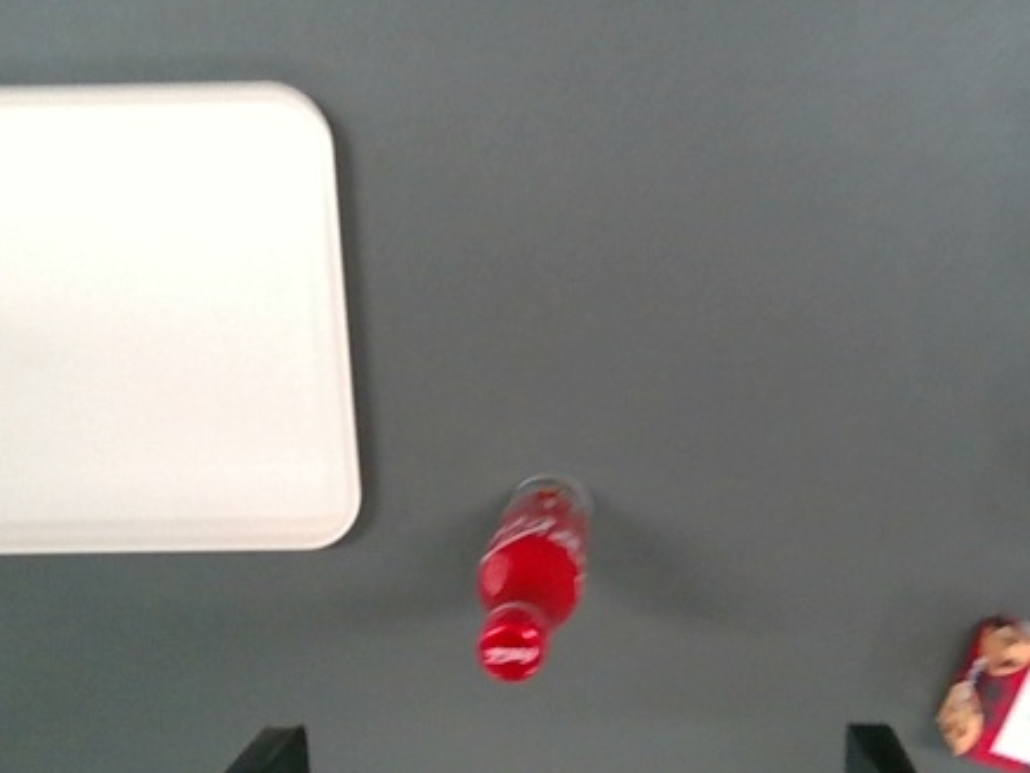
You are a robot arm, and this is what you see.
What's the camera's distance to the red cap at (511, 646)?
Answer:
38.4 cm.
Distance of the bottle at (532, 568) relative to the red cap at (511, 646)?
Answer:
4.6 cm.
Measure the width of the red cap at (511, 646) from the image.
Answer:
2.7 cm.
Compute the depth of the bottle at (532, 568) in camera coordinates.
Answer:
42.1 cm.
